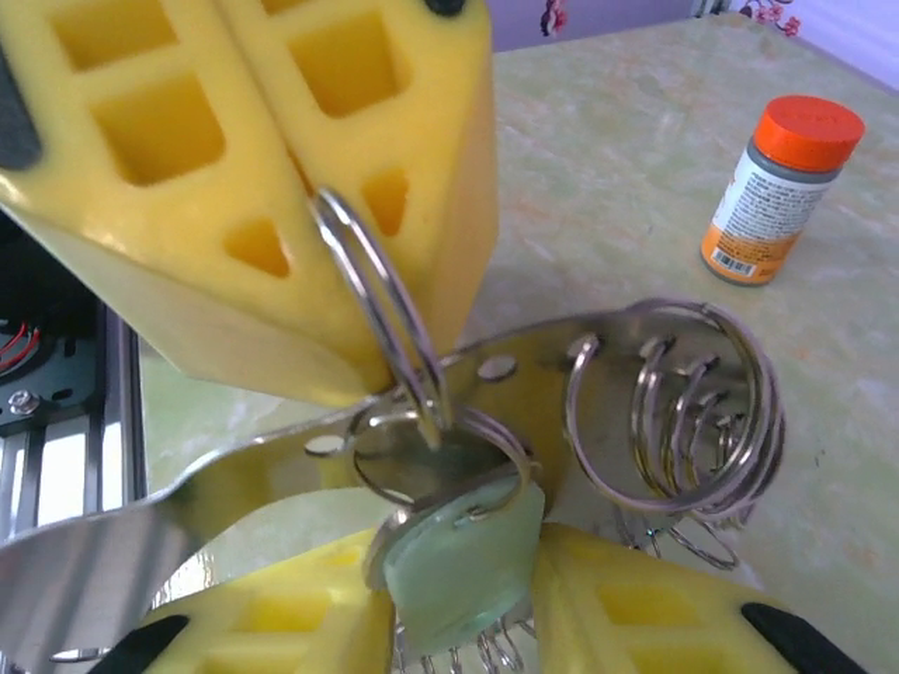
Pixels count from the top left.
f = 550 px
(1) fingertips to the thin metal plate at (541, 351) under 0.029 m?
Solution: no
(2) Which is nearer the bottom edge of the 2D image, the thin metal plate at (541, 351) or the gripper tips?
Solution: The gripper tips are nearer the bottom of the 2D image than the thin metal plate at (541, 351).
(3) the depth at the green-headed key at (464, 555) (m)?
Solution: From the viewpoint of this photo, the green-headed key at (464, 555) is 0.078 m away.
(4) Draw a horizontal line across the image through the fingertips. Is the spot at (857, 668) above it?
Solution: No.
